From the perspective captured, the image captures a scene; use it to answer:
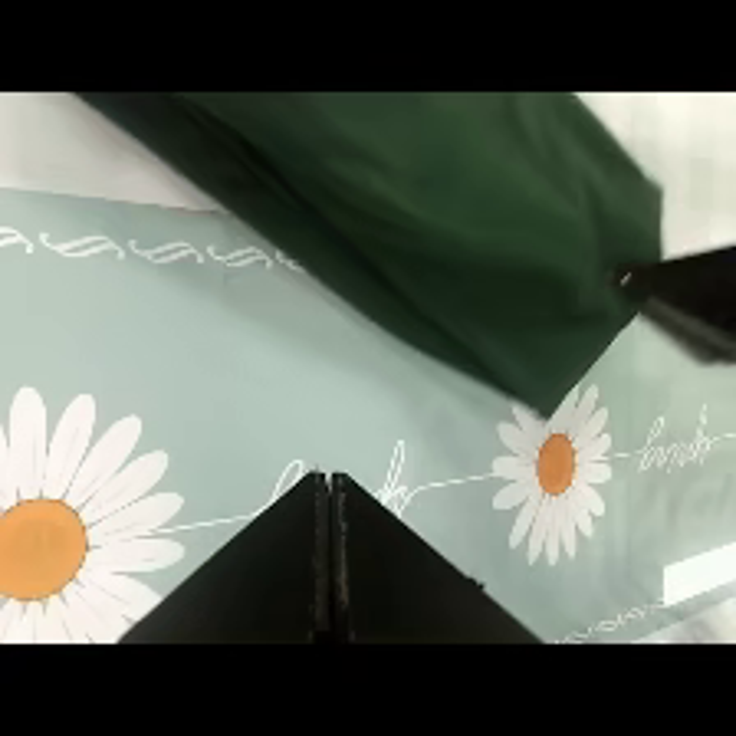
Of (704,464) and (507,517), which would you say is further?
(704,464)

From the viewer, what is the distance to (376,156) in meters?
0.397

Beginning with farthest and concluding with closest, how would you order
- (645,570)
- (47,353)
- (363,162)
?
(645,570)
(363,162)
(47,353)

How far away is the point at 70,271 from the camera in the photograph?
0.301 meters

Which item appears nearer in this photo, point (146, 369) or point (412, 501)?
point (146, 369)

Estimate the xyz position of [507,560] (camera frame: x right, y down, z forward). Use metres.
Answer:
(0.097, 0.106, 0.466)

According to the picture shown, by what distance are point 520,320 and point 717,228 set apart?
25.6 cm

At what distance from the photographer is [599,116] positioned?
20.46 inches

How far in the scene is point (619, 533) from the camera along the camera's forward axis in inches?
21.31

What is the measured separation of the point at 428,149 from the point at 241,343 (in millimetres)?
157

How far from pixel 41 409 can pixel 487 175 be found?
0.915ft

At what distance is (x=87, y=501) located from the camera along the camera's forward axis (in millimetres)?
303

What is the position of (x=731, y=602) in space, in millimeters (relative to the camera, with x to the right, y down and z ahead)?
(316, 181, 643)

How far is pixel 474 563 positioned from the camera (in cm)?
44.7

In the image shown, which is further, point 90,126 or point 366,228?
point 366,228

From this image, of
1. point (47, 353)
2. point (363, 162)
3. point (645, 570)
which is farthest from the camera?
point (645, 570)

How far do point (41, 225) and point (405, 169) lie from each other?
0.633 ft

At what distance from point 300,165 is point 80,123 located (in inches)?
4.07

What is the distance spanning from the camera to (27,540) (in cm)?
28.9

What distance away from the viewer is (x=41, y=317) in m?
0.293

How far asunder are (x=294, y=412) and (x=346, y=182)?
11.5 cm

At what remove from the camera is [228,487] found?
34.3cm

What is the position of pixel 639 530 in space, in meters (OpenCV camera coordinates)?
(0.209, 0.106, 0.557)
